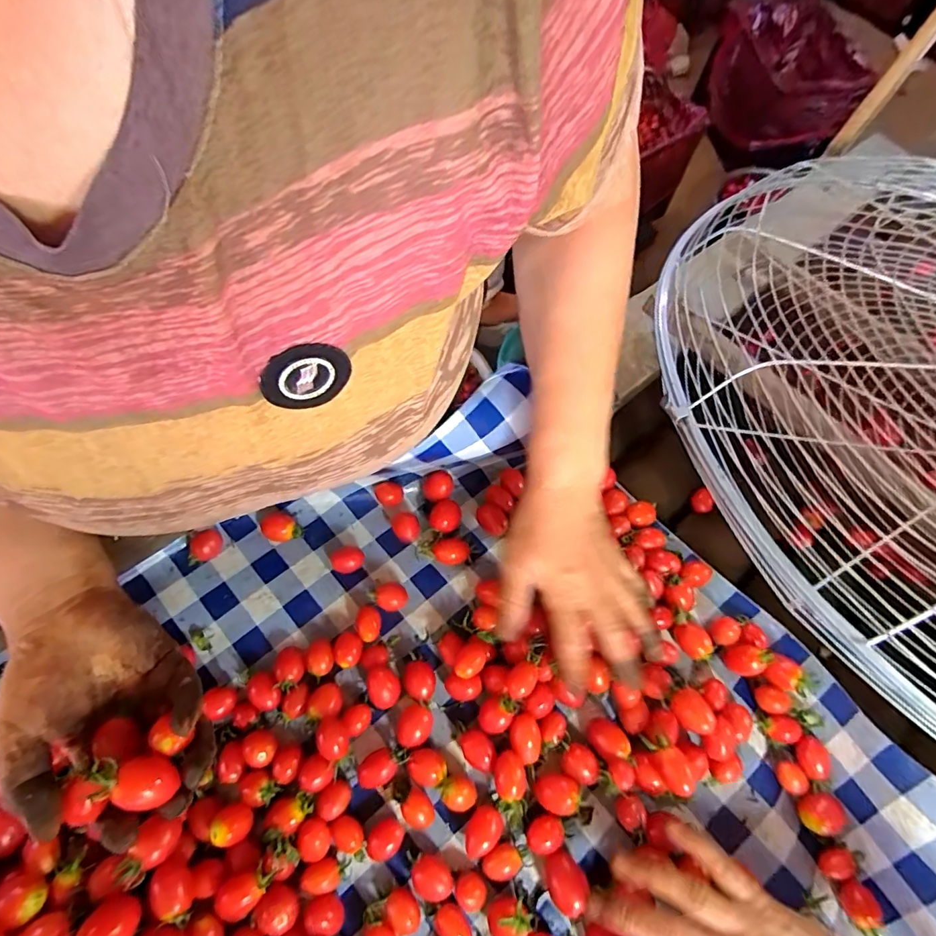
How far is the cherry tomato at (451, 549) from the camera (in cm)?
42.6
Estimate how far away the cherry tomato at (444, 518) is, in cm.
43.7
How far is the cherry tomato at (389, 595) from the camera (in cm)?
40.7
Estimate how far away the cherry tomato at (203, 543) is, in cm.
41.6
